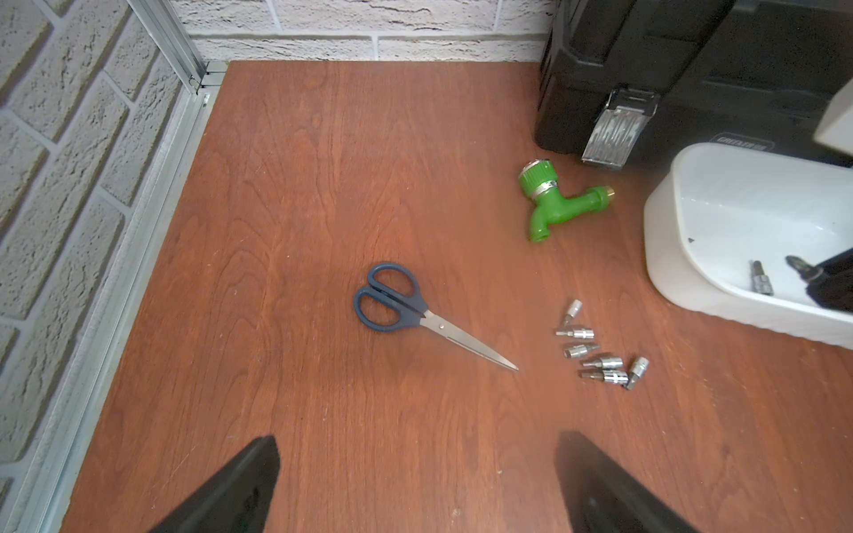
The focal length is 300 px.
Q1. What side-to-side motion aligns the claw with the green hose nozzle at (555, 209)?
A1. right: 14.7 cm

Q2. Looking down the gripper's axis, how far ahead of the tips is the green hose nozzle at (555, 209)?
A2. 25.7 cm

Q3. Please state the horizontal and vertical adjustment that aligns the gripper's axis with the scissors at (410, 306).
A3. left: 1.0 cm, then down: 7.2 cm

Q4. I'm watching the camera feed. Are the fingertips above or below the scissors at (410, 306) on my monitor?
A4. below

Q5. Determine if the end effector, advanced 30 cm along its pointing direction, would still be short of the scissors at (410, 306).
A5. no

